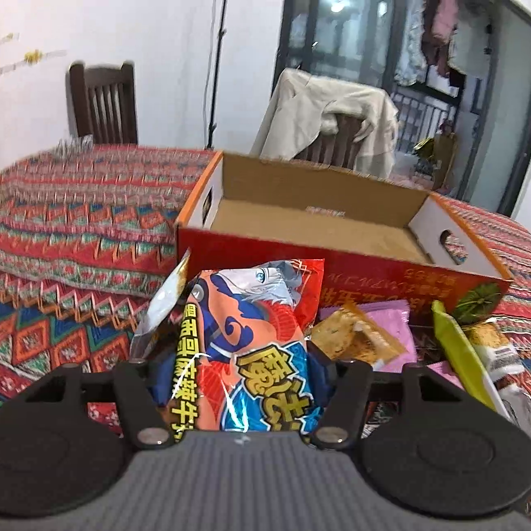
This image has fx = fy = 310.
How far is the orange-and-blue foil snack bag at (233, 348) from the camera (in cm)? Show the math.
True size ≈ 5.9 cm
Opposite edges: (177, 348), (306, 350)
Size in pixels = √((306 − 177)² + (350 − 348)²) = 129 px
Depth = focal length × true size / size in pixels = 310 × 5.9 / 129 = 14.2 cm
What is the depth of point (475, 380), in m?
0.17
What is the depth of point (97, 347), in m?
0.20
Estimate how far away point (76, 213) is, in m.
0.36
